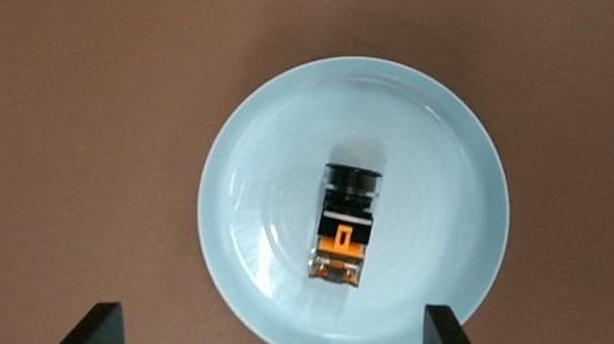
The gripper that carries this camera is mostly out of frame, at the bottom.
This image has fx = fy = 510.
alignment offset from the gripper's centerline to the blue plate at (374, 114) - 5.2 centimeters to the right, 6.5 centimeters up.
